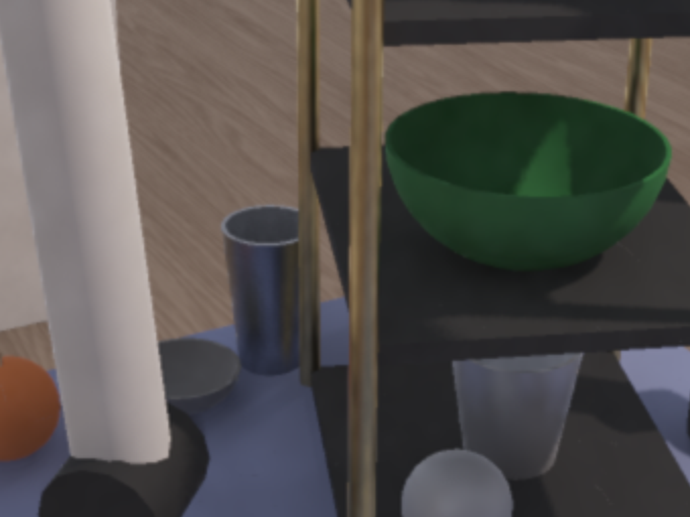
the bowl seen at (x=526, y=163)/the cup seen at (x=264, y=286) closer to camera: bowl
measured distance the cup seen at (x=264, y=286) to the spot at (x=317, y=329) (inches): 2
the spot at (x=664, y=485) depth beyond the spot at (x=96, y=217) (inches): 11
depth to the spot at (x=437, y=337) (inches): 30
